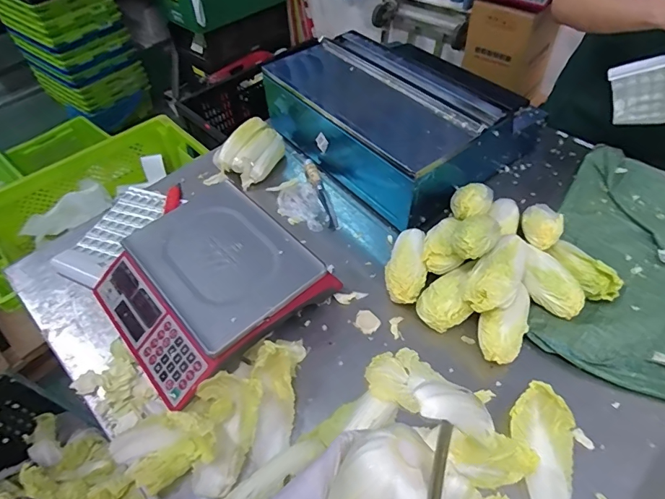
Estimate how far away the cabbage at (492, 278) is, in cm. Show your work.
Edge pixels: (517, 235), (477, 312)
True span ~ 14.2 cm
Span in pixels = sqrt((517 - 477)**2 + (312 - 235)**2) = 87 px
Focal length ~ 430 px
Distance = focal length * true span / span in pixels = 430 * 14.2 / 87 = 70.2 cm
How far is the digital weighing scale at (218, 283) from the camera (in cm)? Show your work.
Edge pixels: (126, 346), (286, 229)
True span ~ 33.6 cm
Span in pixels = sqrt((286 - 126)**2 + (346 - 229)**2) = 198 px
Distance = focal length * true span / span in pixels = 430 * 33.6 / 198 = 73.0 cm
